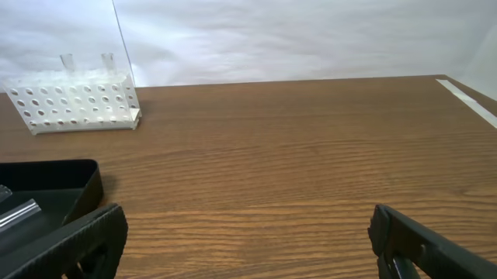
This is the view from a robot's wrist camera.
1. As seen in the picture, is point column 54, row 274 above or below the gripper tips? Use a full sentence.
In the picture, point column 54, row 274 is below the gripper tips.
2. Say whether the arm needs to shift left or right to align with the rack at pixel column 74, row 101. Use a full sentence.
The rack at pixel column 74, row 101 is positioned to the gripper's left.
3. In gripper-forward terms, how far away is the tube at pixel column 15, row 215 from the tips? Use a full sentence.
Looking down the gripper's axis, the fingertips are behind the tube at pixel column 15, row 215 by 13.9 centimeters.
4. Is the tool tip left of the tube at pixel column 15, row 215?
No.
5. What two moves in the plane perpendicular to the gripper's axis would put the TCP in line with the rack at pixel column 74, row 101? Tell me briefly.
It's 28.7 centimeters left and 6.2 centimeters down.
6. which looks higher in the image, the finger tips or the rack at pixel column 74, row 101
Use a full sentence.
In the image, the rack at pixel column 74, row 101 appears higher than the finger tips.
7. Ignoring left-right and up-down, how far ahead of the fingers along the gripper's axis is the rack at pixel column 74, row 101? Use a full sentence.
Ignoring sideways offset, the rack at pixel column 74, row 101 is ahead of the fingertips along the approach axis by 31.4 centimeters.
